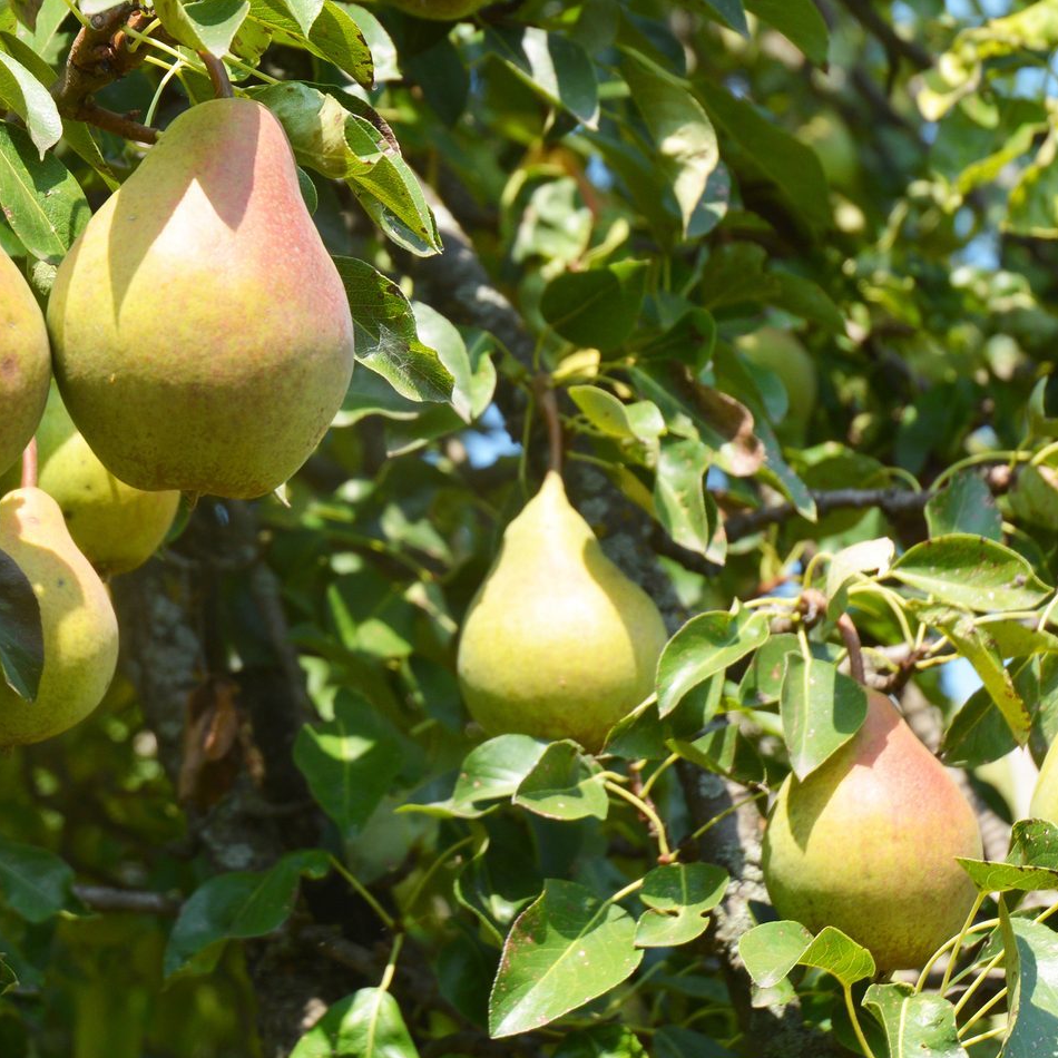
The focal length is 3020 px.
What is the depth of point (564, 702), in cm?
100.3
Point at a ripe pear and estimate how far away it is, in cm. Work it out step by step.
Position in the image: (204, 314)
Edge pixels: (195, 490), (218, 99)
Size in pixels = sqrt((218 - 195)^2 + (490 - 99)^2) = 392 px
True size: about 9.4 cm
Distance from the camera = focal length * true size / size in pixels = 3020 * 9.4 / 392 = 72.4 cm
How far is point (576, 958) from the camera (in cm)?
90.5
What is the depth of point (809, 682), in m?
0.91
